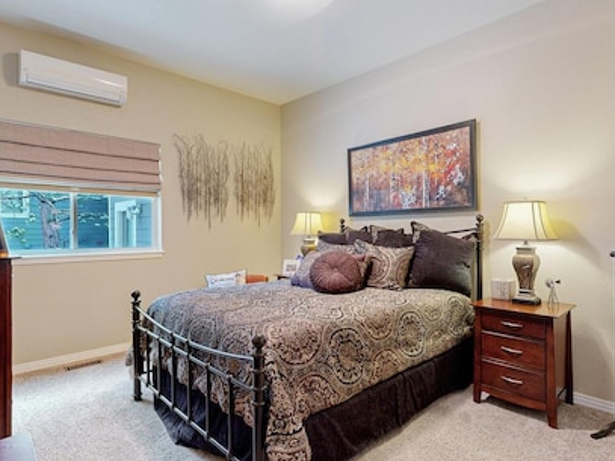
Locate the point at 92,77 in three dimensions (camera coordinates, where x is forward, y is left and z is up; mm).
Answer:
(3607, 1835, 1315)

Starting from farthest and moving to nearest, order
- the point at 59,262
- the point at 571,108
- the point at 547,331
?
the point at 59,262
the point at 571,108
the point at 547,331

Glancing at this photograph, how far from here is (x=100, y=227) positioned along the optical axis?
392cm

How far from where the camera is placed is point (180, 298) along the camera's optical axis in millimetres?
2504

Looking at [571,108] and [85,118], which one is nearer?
[571,108]

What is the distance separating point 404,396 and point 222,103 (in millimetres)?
3700

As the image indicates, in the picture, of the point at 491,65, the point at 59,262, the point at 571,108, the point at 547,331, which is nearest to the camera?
the point at 547,331

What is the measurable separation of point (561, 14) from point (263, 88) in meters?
2.97

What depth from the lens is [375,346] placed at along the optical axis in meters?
2.11

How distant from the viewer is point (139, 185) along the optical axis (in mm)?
3966

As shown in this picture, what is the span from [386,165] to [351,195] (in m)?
0.55

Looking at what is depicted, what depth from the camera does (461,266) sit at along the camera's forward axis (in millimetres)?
2887

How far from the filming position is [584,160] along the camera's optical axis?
2500mm

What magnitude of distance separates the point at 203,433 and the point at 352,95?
3.45m

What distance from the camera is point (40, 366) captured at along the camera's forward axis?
3.39 meters

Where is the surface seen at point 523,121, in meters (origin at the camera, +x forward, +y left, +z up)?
(2.83, -1.64, 0.82)

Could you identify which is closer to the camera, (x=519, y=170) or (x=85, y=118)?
(x=519, y=170)

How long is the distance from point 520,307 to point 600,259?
0.65 m

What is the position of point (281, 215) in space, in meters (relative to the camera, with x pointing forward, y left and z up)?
(5.12, 0.31, 0.19)

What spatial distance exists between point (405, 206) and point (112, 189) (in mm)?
2773

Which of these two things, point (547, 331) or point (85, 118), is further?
point (85, 118)

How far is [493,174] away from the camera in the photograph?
3.02 meters

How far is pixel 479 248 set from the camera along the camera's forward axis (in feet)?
10.0
